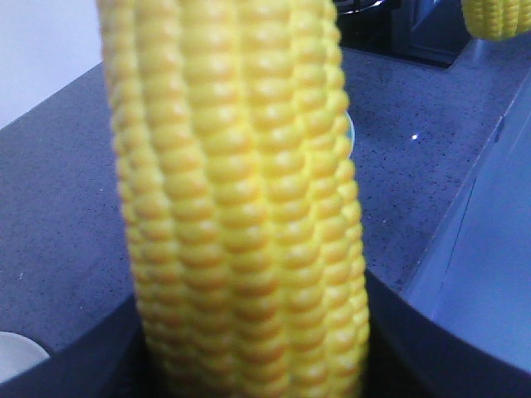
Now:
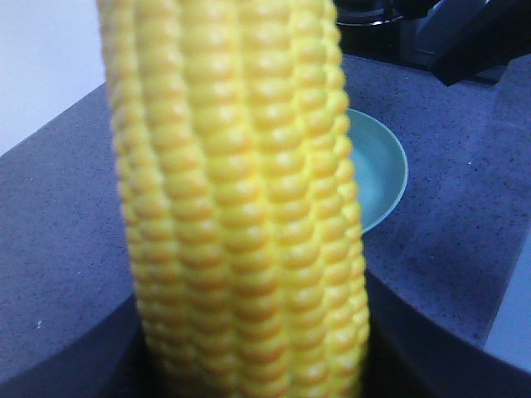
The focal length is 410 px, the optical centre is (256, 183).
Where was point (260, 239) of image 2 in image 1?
moved
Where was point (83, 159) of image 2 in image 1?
[69, 135]
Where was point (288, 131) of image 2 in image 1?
moved
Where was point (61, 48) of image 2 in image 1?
[52, 34]
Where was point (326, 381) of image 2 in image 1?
moved
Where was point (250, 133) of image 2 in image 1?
moved
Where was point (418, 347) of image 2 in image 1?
on the gripper
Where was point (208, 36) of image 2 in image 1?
moved
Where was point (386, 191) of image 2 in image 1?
hidden
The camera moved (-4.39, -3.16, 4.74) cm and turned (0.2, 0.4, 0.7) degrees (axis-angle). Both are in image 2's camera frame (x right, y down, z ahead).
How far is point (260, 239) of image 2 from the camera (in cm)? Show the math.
Same point in image 1: it moved, so can't triangulate
Depth ≈ 7.3 cm
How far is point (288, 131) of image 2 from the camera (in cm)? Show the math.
Same point in image 1: it moved, so can't triangulate
Depth ≈ 7.3 cm
